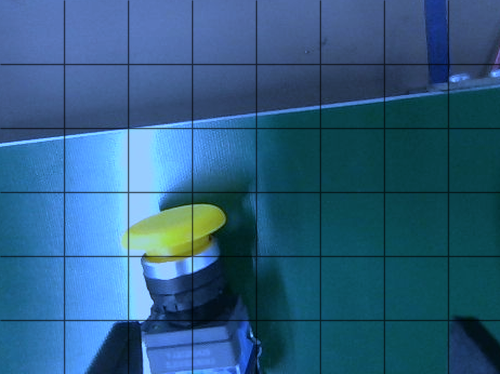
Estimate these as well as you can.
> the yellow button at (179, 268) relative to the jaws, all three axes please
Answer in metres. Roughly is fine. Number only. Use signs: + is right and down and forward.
(-0.04, -0.01, 0.02)
